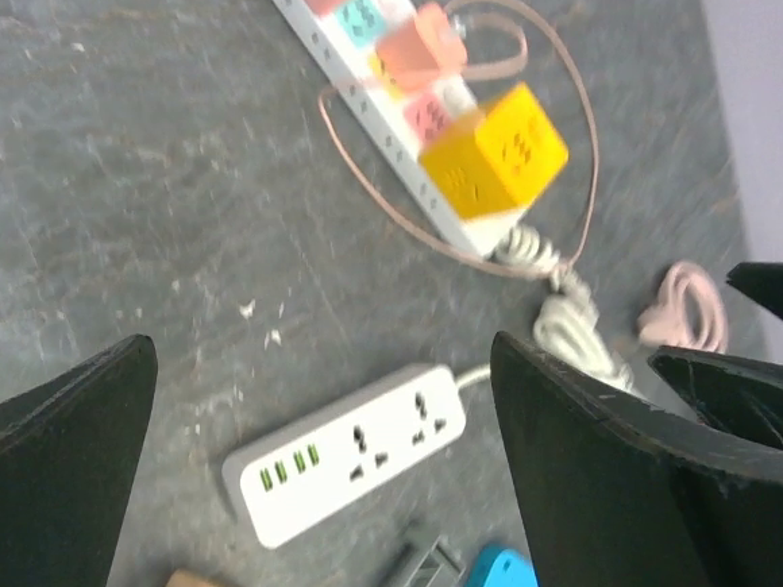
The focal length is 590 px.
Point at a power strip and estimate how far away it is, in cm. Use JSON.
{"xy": [308, 468], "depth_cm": 33.5}
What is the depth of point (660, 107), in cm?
59.6
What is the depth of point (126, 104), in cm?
33.8
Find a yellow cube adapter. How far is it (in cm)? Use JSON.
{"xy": [496, 158], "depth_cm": 35.1}
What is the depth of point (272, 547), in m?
0.351
